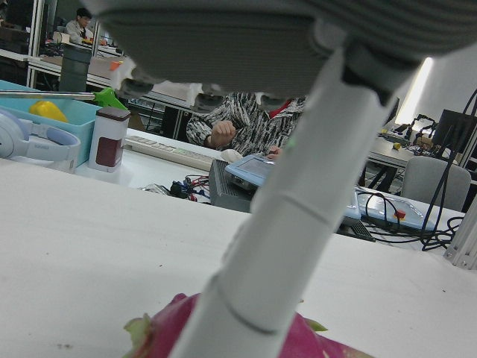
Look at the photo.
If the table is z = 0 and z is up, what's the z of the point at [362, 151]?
22.1 cm.
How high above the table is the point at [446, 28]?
24.6 cm.
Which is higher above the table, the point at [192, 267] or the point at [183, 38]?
The point at [183, 38].
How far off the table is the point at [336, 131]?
22.4 cm.
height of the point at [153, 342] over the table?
7.6 cm.
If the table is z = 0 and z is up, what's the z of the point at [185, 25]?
23.5 cm.
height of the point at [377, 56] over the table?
23.9 cm.
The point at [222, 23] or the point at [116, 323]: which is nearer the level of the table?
The point at [116, 323].
